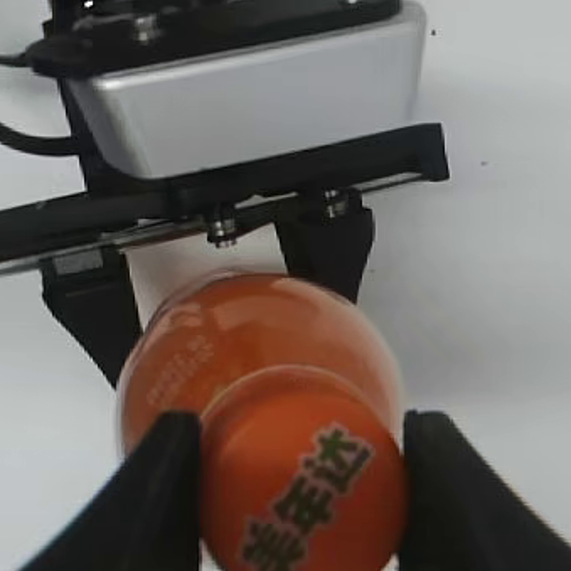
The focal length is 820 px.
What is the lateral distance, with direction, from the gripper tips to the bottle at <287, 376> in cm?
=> left: 0.2
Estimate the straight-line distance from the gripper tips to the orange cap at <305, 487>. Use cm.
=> 1.6
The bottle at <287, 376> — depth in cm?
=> 11.4
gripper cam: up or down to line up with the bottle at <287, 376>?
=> up
